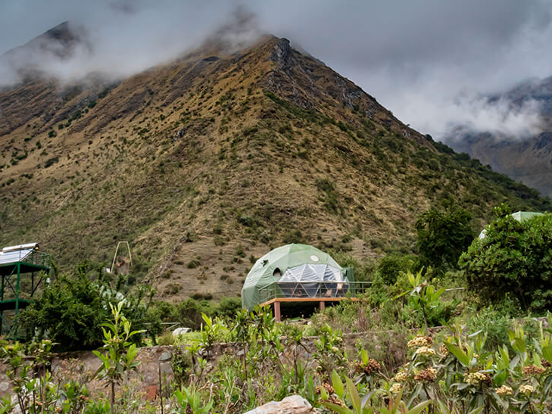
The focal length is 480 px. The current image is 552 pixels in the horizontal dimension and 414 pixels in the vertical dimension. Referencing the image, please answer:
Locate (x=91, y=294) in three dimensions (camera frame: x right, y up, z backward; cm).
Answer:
(-386, -183, -1022)

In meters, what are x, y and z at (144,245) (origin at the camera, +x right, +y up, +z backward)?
(-9.10, -2.70, -33.80)

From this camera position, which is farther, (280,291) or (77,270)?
(280,291)

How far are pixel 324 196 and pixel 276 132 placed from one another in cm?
900

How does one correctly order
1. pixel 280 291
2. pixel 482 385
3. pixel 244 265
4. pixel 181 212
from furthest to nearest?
pixel 181 212 > pixel 244 265 > pixel 280 291 > pixel 482 385

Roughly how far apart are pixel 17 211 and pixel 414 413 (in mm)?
52683

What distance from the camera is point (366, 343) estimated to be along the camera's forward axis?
6820 millimetres

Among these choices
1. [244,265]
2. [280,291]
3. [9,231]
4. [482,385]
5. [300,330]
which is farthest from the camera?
[9,231]

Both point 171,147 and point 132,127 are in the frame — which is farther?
point 132,127

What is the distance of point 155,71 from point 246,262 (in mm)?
52426

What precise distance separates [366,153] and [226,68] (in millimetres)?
24558

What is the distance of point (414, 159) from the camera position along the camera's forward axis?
160 feet

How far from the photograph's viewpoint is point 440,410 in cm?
201

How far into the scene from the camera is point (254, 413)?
11.7 feet

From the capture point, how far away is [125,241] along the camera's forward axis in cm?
3600

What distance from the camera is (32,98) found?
267 ft

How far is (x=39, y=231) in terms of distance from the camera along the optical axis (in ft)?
140

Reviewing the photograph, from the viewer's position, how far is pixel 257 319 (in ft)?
16.7

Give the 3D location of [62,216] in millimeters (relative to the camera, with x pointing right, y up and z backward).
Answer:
(-18638, -896, -43081)

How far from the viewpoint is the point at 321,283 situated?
21803 millimetres

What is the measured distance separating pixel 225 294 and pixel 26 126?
57870 millimetres

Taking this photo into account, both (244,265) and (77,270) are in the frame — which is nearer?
(77,270)

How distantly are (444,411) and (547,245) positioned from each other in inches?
342
